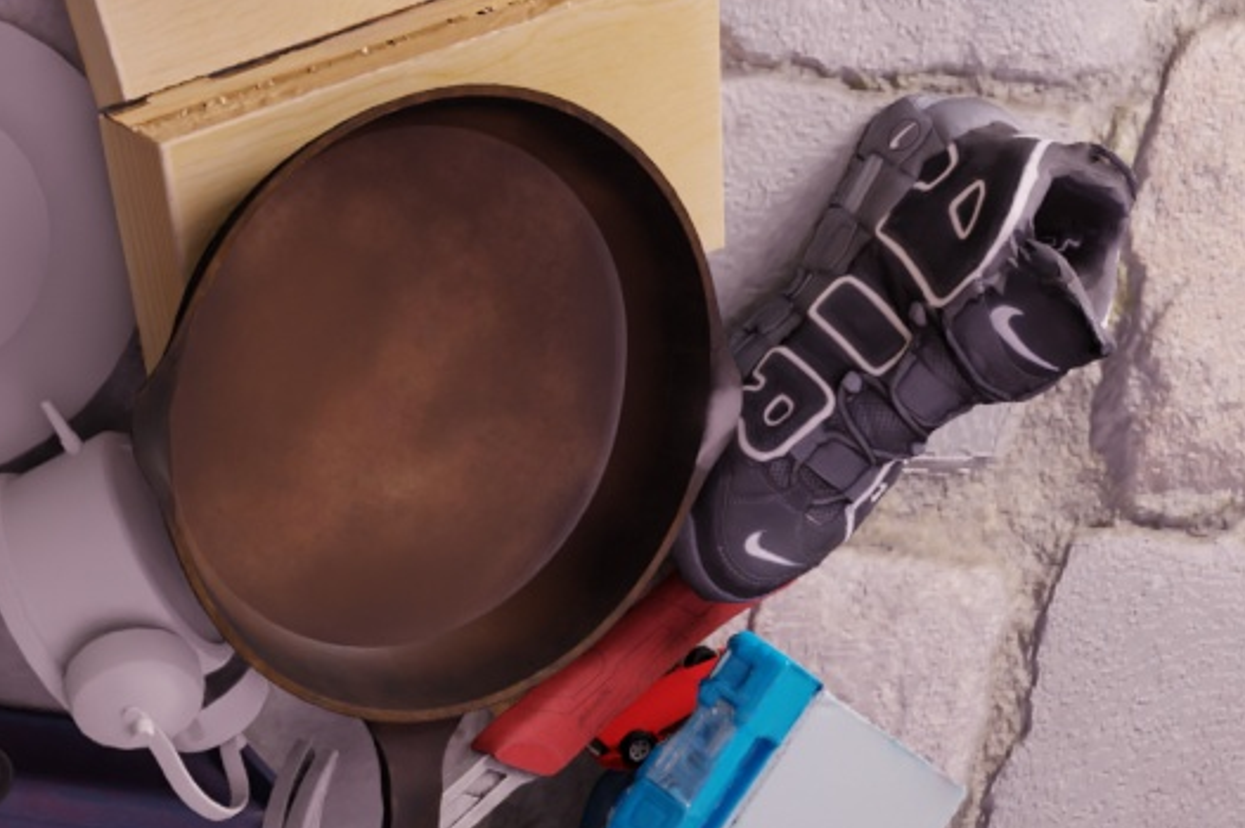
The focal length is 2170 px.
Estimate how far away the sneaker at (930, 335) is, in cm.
89.1
